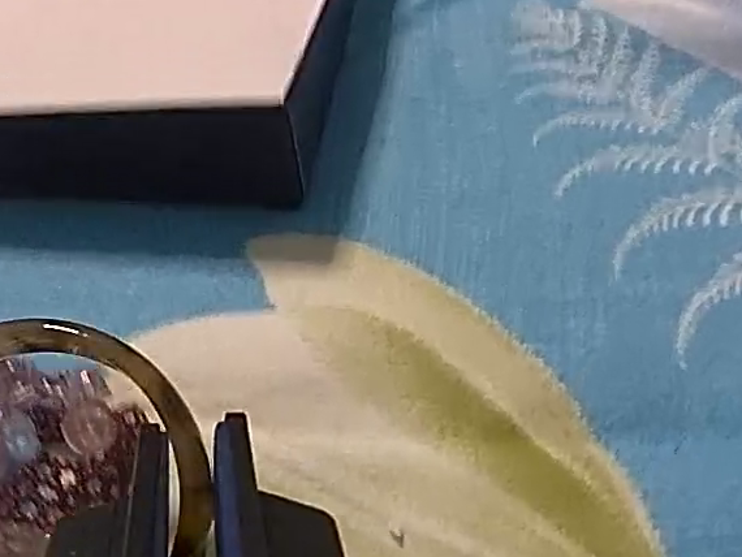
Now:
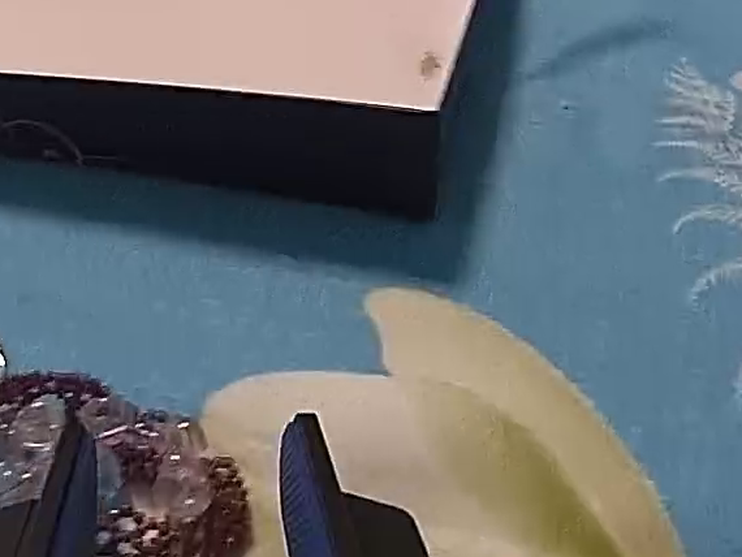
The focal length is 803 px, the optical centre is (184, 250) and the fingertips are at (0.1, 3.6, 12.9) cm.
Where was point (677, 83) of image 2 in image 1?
[524, 14]
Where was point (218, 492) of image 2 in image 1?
[123, 430]
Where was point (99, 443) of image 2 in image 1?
[11, 406]
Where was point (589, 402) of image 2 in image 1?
[468, 300]
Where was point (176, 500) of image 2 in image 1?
[86, 441]
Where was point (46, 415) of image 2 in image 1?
out of view
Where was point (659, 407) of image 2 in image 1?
[540, 293]
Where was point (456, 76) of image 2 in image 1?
[309, 56]
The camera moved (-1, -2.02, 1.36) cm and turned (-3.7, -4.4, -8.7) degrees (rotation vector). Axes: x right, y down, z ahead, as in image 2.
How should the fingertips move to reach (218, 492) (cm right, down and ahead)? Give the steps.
Match in image 1: (123, 430)
Lens distortion: small
Corrected for the turn = (123, 430) rotated by (3.7, 4.4, 8.7) degrees = (163, 369)
Disparity in y = 369 − 492 = -123 px
Pixels from centre = 369 − 250 = 119 px
Depth = (focal length × move down − pixels from centre × move ahead) ÷ disparity = (803 × (-2.02) − 119 × 1.36) ÷ (-123) = (-1622.06 − 161.84) ÷ (-123) = -1783.9 ÷ (-123) = 14.5 cm
Right of the camera = (x − centre x) × depth ÷ focal length = (218 − 184) × 14.5 ÷ 803 = 0.6 cm
Down from the camera = (y − centre y) × depth ÷ focal length = (492 − 250) × 14.5 ÷ 803 = 4.4 cm
From the fingertips = (right, down, depth) − fingertips = (0.6, 4.4, 14.5) − (0.1, 3.6, 12.9) = (0.5, 0.8, 1.6) cm
Between the fingers? maybe
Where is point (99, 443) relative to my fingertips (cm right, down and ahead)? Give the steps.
Match in image 1: (11, 406)
Lens distortion: small
Corrected for the turn = (11, 406) rotated by (3.7, 4.4, 8.7) degrees = (59, 329)
Disparity in y = 329 − 443 = -114 px
Pixels from centre = 329 − 250 = 79 px
Depth = (focal length × move down − pixels from centre × move ahead) ÷ disparity = (803 × (-2.02) − 79 × 1.36) ÷ (-114) = (-1622.06 − 107.44) ÷ (-114) = -1729.5 ÷ (-114) = 15.2 cm
Right of the camera = (x − centre x) × depth ÷ focal length = (99 − 184) × 15.2 ÷ 803 = -1.6 cm
Down from the camera = (y − centre y) × depth ÷ focal length = (443 − 250) × 15.2 ÷ 803 = 3.7 cm
From the fingertips = (right, down, depth) − fingertips = (-1.6, 3.7, 15.2) − (0.1, 3.6, 12.9) = (-1.7, 0.1, 2.3) cm
Between the fingers? no
